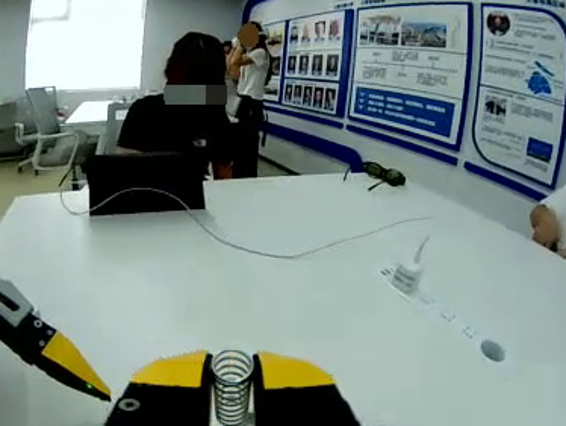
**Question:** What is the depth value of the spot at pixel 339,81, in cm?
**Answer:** 280.1

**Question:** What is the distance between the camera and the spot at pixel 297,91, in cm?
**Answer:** 338.0

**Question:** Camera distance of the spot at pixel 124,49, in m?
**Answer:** 3.552

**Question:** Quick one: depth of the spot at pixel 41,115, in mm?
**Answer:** 1639

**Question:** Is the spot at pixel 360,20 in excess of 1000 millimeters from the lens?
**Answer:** yes

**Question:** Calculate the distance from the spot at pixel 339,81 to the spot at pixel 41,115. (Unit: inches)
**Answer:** 99.9

